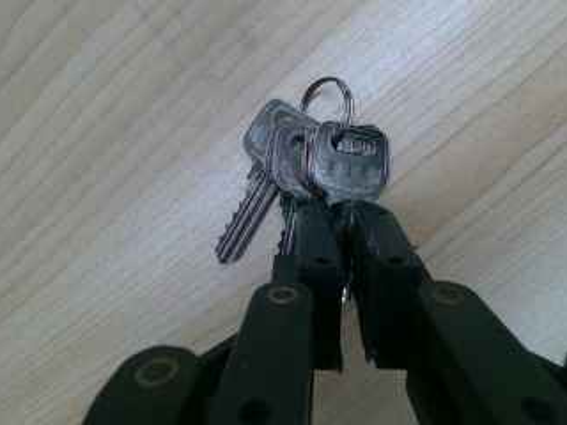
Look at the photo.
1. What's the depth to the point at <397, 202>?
116 millimeters.
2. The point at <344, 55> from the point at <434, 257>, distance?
68 millimeters.
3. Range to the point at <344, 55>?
117 millimeters.
